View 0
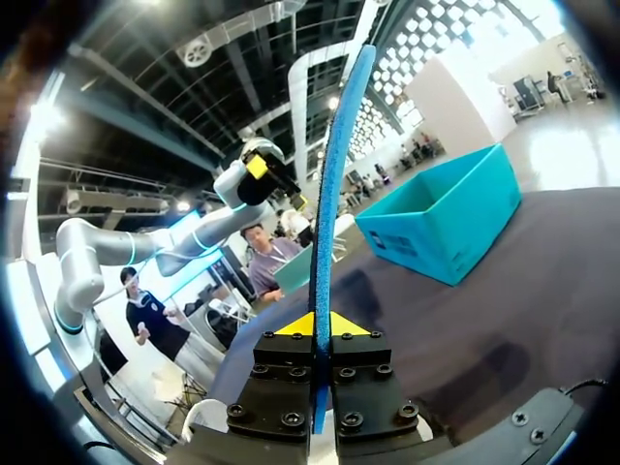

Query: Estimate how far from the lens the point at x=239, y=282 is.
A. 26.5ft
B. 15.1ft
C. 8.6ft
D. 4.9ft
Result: B
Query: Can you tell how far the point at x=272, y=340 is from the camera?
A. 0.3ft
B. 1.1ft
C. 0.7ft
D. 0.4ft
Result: A
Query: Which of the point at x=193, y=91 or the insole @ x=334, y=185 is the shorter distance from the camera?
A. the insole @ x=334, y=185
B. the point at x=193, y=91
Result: A
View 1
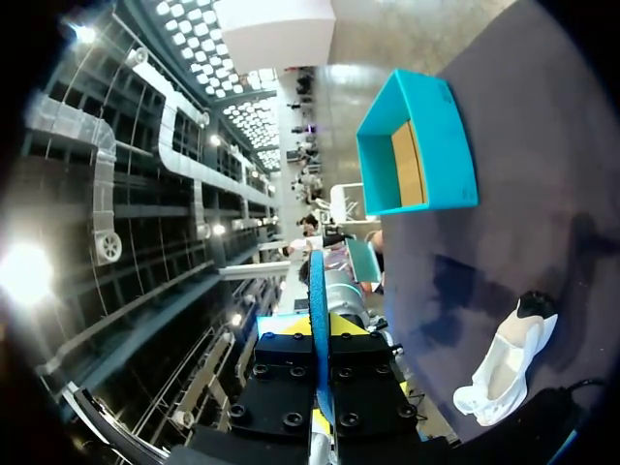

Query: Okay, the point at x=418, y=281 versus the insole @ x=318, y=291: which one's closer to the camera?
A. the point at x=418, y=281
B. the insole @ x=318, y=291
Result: B
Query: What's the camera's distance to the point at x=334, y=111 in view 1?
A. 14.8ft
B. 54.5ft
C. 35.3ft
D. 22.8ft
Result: A
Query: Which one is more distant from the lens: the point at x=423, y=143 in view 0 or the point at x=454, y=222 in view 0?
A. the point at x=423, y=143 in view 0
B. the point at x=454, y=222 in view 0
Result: A
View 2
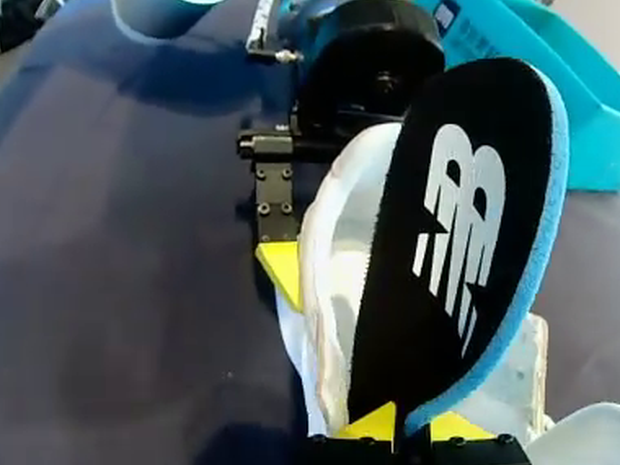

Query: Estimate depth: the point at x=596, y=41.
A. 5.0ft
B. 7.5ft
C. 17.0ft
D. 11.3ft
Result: D
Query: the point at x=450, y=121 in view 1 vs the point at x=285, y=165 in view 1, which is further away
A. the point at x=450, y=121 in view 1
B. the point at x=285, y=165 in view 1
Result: B
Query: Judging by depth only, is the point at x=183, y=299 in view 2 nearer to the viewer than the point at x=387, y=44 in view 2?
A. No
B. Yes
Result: A
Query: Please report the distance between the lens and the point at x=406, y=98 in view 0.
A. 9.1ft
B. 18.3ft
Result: B
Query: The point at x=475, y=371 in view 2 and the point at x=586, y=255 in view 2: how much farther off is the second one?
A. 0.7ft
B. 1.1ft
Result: A
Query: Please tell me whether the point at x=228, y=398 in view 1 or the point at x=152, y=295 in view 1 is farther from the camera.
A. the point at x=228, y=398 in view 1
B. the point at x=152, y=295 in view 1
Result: A
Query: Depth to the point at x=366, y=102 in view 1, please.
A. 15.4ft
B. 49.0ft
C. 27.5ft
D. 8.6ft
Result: D
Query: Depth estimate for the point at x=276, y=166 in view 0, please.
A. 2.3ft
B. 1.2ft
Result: B
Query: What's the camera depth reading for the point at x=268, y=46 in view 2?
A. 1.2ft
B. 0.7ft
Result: B
